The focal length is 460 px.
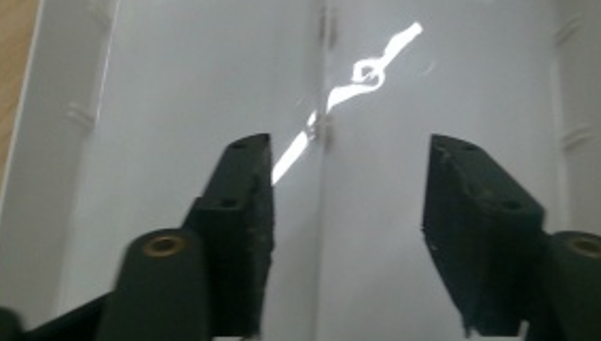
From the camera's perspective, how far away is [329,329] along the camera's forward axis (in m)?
0.141

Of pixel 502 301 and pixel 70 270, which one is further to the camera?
pixel 70 270

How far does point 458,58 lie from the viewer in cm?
15.8

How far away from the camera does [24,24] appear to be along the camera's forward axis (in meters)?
0.172

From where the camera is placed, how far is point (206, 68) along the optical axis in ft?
0.533

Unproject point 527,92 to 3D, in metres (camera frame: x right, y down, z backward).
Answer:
(0.078, -0.027, -0.154)

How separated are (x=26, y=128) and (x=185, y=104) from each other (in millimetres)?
47

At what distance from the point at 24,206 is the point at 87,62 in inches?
2.06

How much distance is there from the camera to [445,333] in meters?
0.138

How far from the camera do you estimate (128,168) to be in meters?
0.156

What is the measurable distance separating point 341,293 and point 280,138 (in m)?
0.054

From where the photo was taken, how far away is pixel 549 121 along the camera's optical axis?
151 mm

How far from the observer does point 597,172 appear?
0.480ft

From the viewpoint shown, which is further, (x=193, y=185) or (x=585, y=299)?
(x=193, y=185)

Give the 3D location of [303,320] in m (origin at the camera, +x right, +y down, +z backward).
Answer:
(0.001, 0.047, -0.141)

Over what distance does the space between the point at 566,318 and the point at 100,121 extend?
0.149m

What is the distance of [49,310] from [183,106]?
0.252ft

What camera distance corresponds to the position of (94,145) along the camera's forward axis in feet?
0.520

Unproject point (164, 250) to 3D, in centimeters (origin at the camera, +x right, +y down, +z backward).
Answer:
(-2.2, 1.3, -7.6)

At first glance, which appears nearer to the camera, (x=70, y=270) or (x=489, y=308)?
(x=489, y=308)

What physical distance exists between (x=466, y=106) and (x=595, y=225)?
0.056 meters
